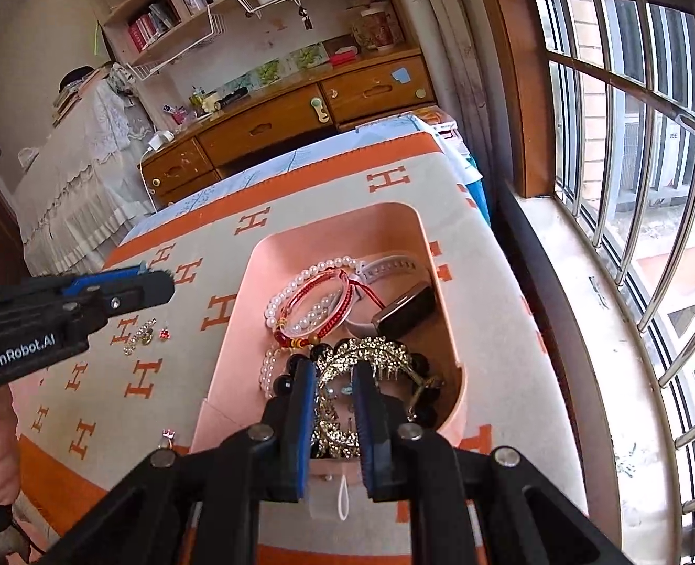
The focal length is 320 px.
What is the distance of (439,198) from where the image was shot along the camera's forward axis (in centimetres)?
28.8

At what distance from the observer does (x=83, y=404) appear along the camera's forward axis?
0.840 feet

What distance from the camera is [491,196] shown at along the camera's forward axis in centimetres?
105.4

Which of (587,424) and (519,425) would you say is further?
(587,424)

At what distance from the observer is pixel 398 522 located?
121 mm

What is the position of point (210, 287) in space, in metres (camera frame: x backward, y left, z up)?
(-0.317, 0.144, -0.005)

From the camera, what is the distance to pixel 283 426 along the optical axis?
0.254 feet

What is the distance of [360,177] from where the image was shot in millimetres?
373

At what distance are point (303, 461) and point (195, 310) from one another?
0.272 metres

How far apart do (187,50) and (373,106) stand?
85.6 cm

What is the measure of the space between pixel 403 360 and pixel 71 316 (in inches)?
6.07

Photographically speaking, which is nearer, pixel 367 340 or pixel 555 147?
pixel 367 340

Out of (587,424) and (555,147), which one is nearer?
(587,424)

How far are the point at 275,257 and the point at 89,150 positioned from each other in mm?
1525

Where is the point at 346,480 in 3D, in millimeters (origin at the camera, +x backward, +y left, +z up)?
(-127, -1, -90)

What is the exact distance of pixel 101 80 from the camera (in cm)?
92.7

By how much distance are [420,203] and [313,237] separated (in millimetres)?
112

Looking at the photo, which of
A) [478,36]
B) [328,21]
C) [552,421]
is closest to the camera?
[552,421]

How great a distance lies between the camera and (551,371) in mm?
147

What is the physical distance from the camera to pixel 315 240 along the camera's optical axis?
0.824ft

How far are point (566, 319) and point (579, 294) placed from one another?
2.39 inches

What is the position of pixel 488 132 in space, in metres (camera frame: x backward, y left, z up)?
(-0.881, -0.459, 0.479)

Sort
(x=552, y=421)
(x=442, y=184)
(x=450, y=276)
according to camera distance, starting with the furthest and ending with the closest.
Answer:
(x=442, y=184) > (x=450, y=276) > (x=552, y=421)
